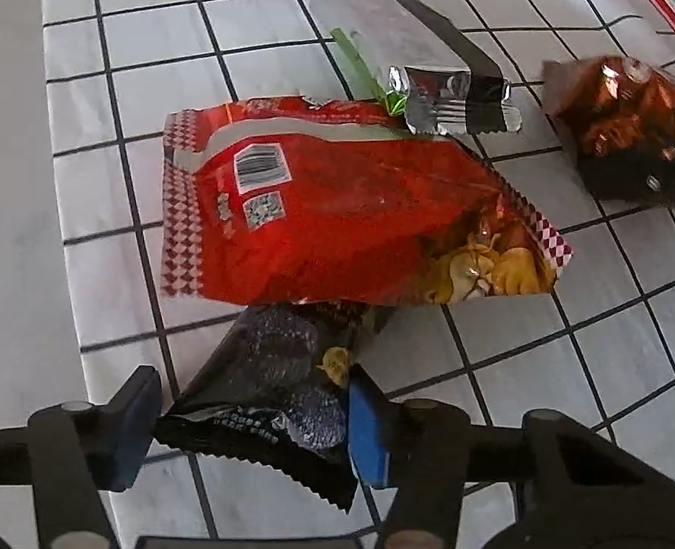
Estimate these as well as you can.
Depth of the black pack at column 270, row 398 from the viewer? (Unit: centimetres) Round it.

~13 cm.

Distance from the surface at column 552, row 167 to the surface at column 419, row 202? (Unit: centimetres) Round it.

~12 cm.

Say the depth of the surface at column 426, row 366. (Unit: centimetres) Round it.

~19 cm.

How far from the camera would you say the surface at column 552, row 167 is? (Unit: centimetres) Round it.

~24 cm.

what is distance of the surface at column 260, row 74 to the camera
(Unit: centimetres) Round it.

~23 cm.

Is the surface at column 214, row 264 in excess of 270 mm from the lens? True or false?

False.

